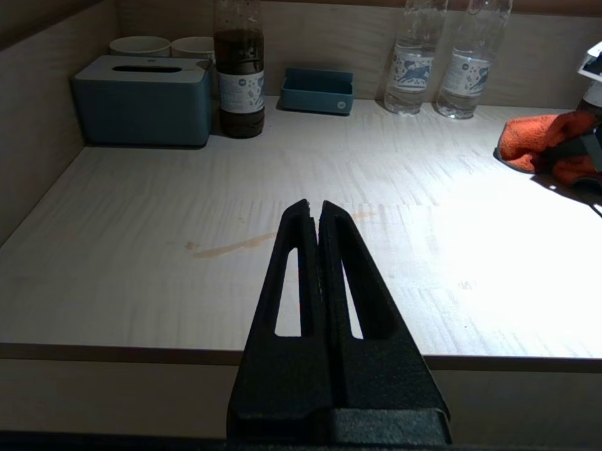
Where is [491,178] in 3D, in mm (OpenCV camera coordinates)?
(244, -60, 540)

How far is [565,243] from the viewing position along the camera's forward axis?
0.44 m

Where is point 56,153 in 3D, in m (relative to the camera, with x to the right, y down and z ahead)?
(-0.285, -0.085, 0.461)

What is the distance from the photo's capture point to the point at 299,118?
2.125 feet

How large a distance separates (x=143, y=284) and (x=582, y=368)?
1.202 feet

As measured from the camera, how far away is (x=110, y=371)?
1.035 ft

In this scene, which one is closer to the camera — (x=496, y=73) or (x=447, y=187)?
(x=447, y=187)

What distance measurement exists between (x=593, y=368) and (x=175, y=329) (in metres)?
0.33

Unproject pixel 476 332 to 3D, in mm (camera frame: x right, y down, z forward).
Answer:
(141, 87, 338)

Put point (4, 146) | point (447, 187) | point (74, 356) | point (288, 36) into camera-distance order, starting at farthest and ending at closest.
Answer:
point (288, 36), point (447, 187), point (4, 146), point (74, 356)

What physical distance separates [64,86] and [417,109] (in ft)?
1.72

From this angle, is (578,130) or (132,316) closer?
(132,316)

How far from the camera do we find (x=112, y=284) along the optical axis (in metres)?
0.35

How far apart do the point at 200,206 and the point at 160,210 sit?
1.69 inches

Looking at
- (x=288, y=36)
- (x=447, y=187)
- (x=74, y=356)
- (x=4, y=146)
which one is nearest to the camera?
(x=74, y=356)

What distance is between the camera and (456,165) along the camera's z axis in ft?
1.85

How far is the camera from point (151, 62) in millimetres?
540

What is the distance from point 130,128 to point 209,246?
0.741ft

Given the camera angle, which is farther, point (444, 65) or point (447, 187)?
point (444, 65)

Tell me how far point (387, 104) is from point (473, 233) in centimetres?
32.8

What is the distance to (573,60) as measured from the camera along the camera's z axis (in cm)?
70.9

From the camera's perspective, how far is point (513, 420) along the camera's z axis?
38.3cm

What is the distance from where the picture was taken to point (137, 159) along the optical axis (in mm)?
512
